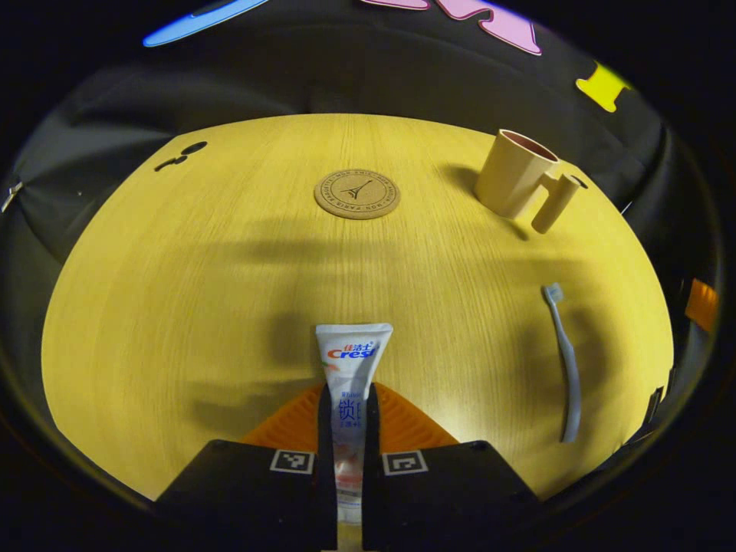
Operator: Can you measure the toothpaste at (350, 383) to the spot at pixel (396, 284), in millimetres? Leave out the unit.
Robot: 97
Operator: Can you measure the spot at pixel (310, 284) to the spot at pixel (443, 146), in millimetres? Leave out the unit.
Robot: 364
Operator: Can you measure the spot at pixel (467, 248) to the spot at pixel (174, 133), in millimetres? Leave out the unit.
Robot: 689
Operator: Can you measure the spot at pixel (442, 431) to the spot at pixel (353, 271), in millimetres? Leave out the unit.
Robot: 144
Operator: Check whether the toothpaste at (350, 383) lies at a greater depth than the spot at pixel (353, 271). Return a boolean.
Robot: False
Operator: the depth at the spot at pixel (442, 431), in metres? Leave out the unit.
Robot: 0.083
